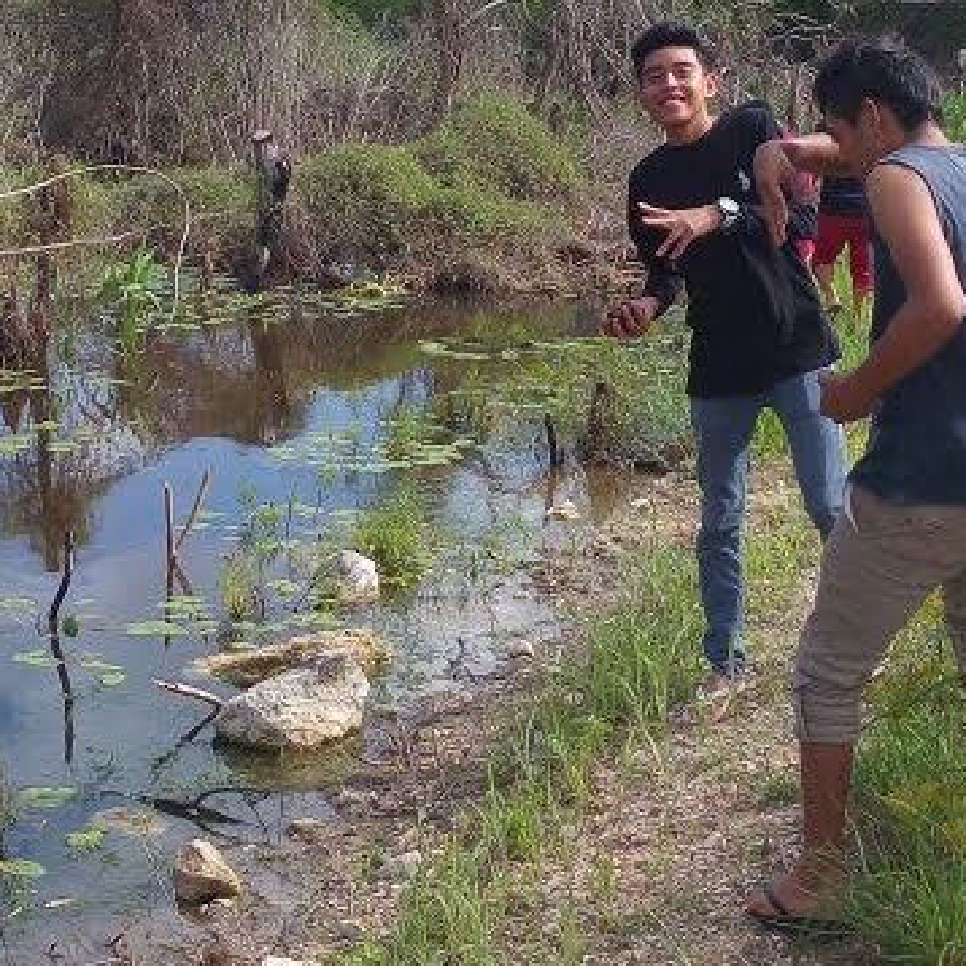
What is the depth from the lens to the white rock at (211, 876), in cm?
550.0
